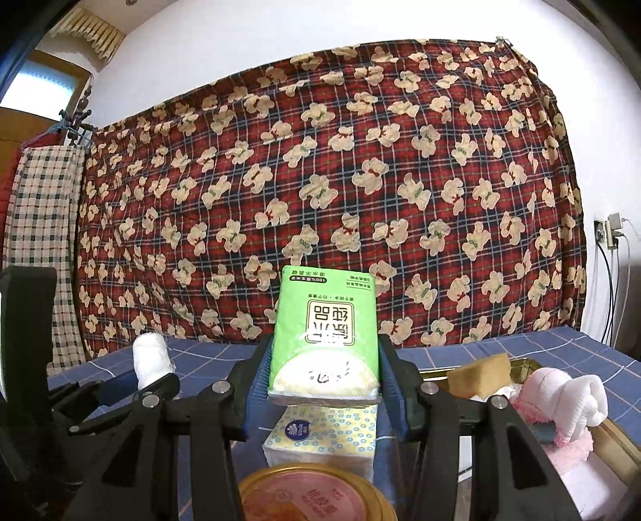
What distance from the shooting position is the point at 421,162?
1.474 feet

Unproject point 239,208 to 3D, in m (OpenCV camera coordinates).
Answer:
(-0.182, -0.148, 0.500)

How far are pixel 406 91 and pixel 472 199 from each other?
309 millimetres

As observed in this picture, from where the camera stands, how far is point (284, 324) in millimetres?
107

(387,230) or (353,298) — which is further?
(387,230)

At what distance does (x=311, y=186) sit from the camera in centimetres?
47.5

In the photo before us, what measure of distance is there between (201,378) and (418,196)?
0.55 meters

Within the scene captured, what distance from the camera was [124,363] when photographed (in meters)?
0.38

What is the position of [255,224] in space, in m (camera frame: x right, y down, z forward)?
(-0.143, -0.109, 0.496)

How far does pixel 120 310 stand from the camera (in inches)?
24.45

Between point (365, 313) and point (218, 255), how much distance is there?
0.48 metres

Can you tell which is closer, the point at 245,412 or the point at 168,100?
the point at 245,412

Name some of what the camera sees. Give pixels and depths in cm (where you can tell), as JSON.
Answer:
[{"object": "gold-rimmed tray", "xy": [529, 366]}, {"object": "round pink-lidded tin", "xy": [310, 495]}, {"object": "yellow-and-white tissue pack", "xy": [324, 439], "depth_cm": 17.1}, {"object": "tan sponge", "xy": [478, 374], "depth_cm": 20.4}, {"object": "green tissue pack", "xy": [326, 336], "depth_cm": 10.4}]

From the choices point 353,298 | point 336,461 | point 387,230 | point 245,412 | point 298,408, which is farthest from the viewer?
point 387,230

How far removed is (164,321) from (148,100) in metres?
0.75

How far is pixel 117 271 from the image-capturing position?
24.64 inches

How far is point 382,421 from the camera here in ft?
0.85

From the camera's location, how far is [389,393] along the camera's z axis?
0.282 feet
